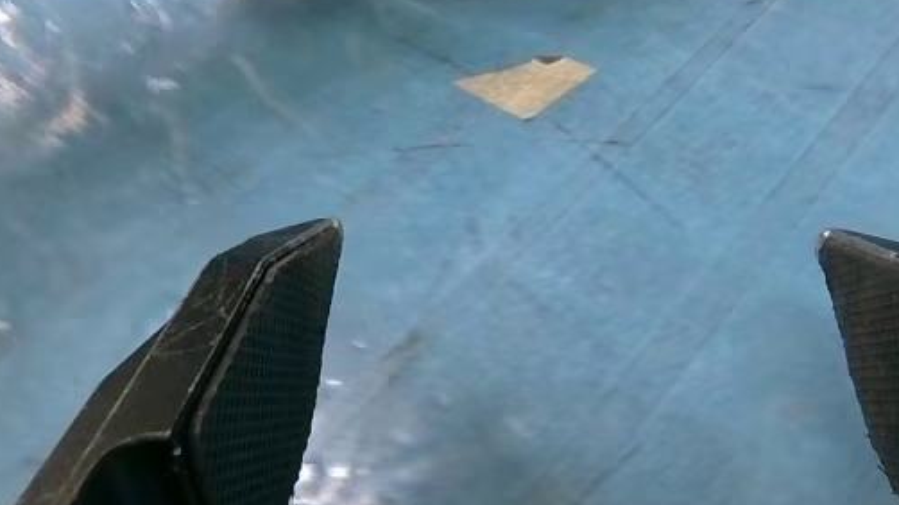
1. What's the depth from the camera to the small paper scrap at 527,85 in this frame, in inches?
The small paper scrap at 527,85 sits about 7.1 in away.
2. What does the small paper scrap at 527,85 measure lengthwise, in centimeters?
2.8 cm, roughly.
